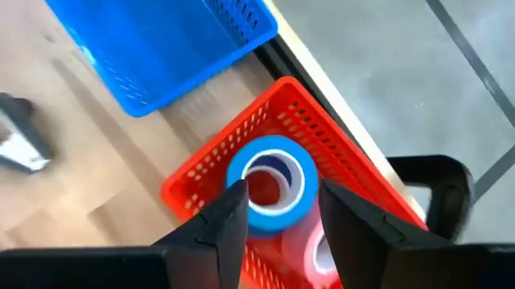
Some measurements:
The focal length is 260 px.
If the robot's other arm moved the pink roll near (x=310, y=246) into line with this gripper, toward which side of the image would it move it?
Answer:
left
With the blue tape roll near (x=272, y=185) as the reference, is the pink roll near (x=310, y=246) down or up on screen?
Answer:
down
